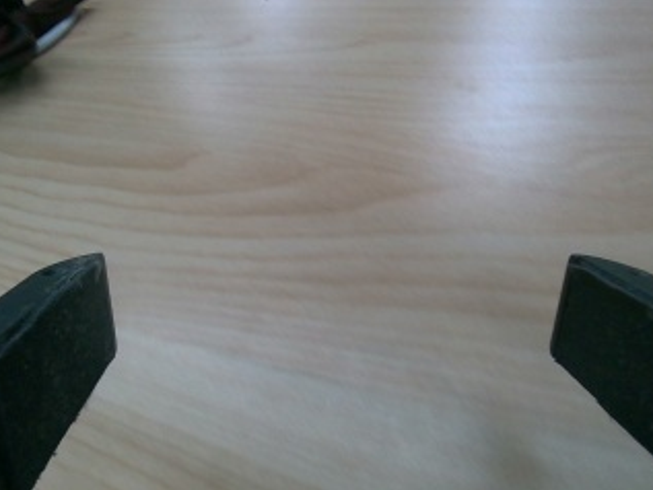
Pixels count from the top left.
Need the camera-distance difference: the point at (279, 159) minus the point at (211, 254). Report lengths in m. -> Around 0.03 meters
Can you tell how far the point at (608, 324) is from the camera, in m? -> Around 0.08 meters
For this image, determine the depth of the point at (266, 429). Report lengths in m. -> Around 0.12 meters
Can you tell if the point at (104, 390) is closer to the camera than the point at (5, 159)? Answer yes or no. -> Yes
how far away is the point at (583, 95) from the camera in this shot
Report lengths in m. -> Around 0.19 meters
